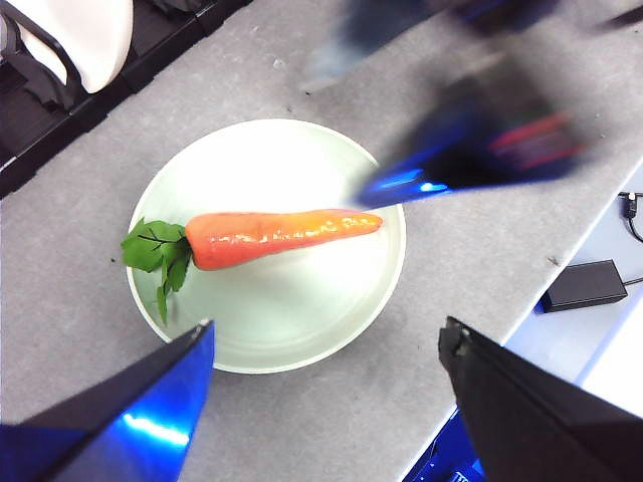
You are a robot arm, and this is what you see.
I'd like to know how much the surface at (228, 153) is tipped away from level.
about 42 degrees
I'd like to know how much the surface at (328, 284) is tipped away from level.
about 3 degrees
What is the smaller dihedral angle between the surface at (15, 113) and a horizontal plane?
about 6 degrees
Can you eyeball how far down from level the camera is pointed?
about 65 degrees
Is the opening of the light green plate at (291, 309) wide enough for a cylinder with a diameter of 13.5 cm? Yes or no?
yes
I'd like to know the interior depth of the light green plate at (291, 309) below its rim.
about 2.1 cm
